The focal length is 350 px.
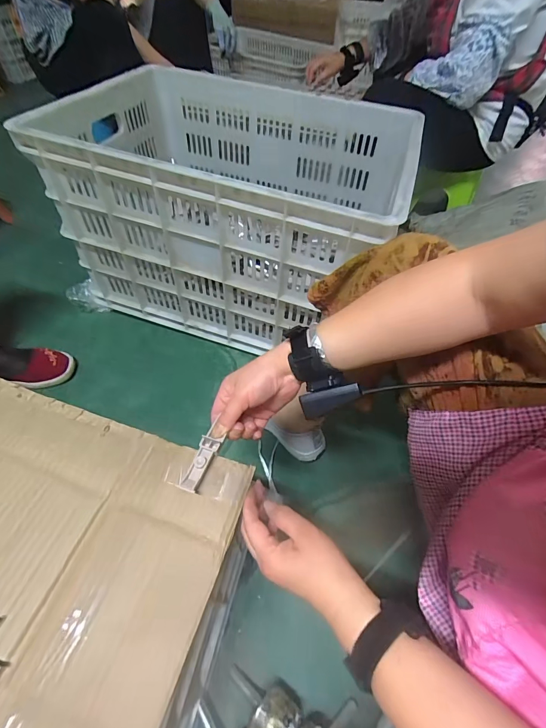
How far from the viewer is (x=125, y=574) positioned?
328mm

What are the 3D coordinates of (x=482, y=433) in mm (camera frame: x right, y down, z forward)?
(221, 73, 361)

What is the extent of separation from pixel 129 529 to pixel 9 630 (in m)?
0.110

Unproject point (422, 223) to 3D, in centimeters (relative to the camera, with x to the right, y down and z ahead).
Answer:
(48.4, -45.6, 108.8)

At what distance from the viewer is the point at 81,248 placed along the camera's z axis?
783 millimetres

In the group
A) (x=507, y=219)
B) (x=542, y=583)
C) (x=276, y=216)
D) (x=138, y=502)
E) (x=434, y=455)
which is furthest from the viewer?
(x=507, y=219)

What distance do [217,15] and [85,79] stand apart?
2.247ft

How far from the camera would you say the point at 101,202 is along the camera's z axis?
0.646 metres

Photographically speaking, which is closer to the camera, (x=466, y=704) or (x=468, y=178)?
(x=466, y=704)

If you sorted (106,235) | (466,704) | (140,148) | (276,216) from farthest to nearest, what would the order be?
1. (140,148)
2. (106,235)
3. (276,216)
4. (466,704)

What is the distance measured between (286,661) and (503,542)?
433mm

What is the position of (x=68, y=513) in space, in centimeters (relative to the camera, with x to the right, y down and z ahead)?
(-20.0, 14.6, 35.4)

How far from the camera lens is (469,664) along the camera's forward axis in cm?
28.6

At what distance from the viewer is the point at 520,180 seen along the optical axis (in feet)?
6.448

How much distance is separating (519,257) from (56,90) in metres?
1.763

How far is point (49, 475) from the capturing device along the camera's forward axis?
1.226 feet

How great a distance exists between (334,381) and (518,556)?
0.209 m

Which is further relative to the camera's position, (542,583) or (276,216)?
(276,216)

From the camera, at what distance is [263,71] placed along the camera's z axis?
1.585 meters

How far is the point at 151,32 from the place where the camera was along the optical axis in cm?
175.4

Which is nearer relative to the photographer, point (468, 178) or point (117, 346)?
point (117, 346)

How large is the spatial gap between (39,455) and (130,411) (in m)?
0.358

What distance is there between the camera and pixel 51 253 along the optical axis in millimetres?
1123
